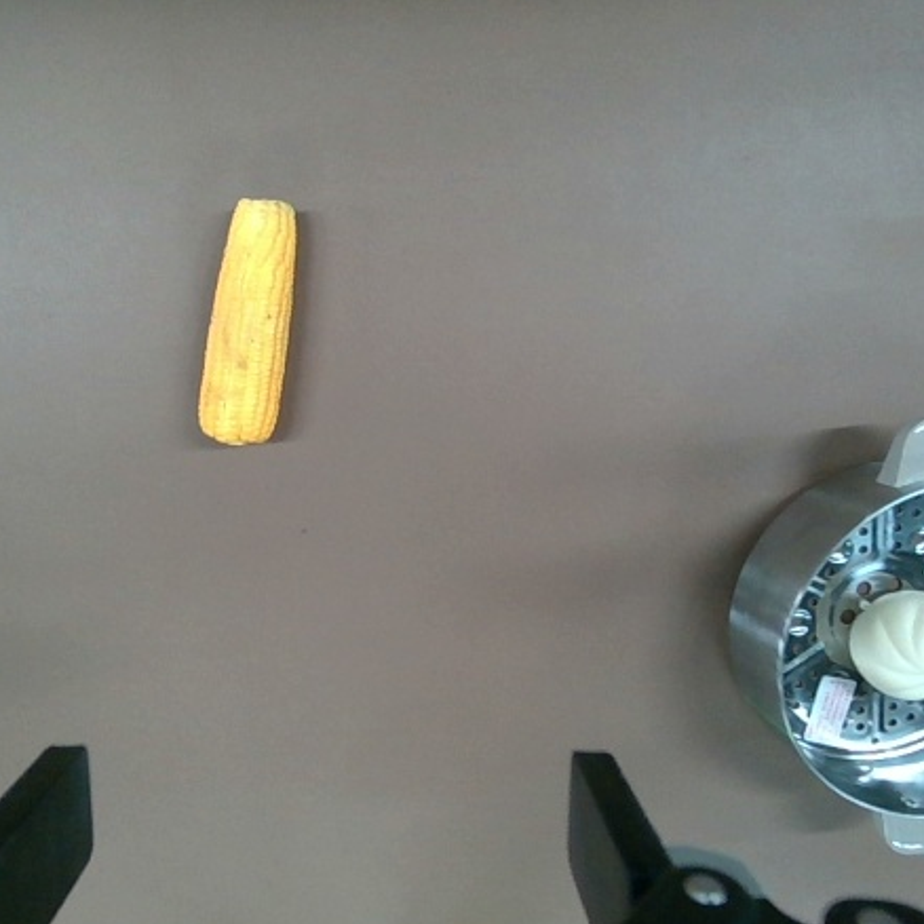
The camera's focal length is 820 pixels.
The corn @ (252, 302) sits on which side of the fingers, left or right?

Left

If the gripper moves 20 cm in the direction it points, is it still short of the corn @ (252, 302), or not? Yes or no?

Yes

